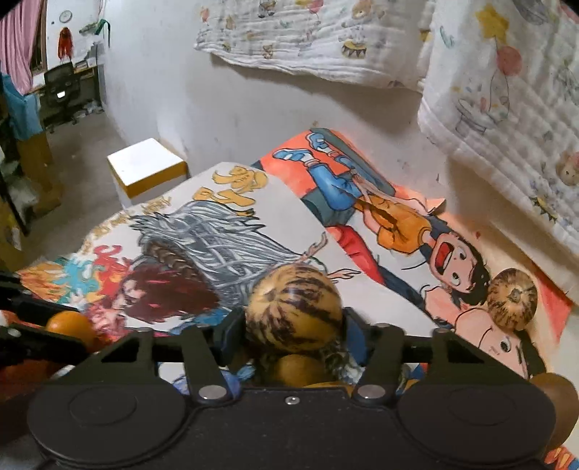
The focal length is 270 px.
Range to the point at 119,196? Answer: about 0.893 metres
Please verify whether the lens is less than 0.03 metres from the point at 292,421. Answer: no
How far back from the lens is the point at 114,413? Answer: about 0.040 metres
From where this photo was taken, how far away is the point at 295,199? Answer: about 0.237 metres
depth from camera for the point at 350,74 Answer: about 0.240 metres
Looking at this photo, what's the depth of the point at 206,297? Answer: about 0.175 metres
